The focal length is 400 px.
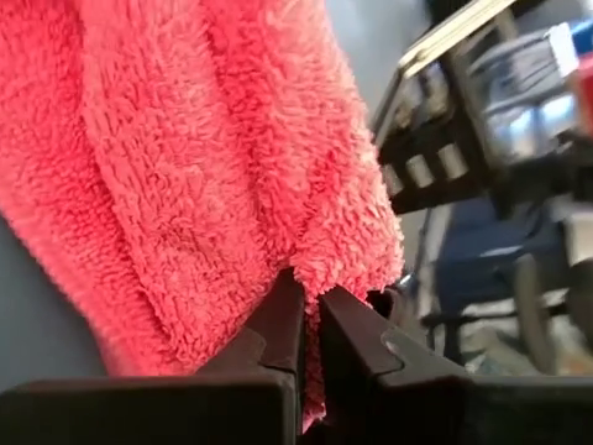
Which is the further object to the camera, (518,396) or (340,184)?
(340,184)

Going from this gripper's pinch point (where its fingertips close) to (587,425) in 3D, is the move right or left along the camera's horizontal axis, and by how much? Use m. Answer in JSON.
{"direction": "right", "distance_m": 0.024}

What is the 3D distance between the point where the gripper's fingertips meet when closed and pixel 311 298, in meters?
0.018

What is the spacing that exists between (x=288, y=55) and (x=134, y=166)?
0.042 metres

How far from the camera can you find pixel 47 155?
0.083m

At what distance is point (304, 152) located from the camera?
0.305 feet

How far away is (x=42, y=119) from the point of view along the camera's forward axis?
0.083 meters

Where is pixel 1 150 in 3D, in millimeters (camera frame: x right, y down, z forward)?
(-62, -15, 79)

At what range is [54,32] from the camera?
0.085 meters

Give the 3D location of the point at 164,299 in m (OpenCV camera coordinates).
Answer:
(-0.030, 0.018, 0.089)

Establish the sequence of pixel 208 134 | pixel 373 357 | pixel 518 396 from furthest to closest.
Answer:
pixel 208 134
pixel 373 357
pixel 518 396

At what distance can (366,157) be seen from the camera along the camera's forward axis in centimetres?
9.9

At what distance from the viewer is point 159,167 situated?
3.34 inches

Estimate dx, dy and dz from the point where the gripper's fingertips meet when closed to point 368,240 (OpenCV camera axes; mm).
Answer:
(14, -16, -12)

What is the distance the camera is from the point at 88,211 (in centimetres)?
8.7

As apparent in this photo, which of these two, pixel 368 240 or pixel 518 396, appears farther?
pixel 368 240

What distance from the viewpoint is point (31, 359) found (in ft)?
0.275

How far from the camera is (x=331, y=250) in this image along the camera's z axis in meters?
0.094

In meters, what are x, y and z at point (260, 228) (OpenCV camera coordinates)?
(-0.009, 0.001, 0.096)

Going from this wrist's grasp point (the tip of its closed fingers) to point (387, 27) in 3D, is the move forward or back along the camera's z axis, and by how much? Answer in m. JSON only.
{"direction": "forward", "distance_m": 0.252}

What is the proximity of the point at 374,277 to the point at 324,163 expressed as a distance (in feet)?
0.099

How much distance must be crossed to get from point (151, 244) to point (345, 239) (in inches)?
1.76

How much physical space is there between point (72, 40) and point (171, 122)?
0.031 m

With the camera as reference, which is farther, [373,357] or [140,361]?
[140,361]

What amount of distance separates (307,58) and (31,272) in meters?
0.079

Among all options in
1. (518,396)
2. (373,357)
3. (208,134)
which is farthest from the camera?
(208,134)

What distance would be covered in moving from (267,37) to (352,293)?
6.1cm
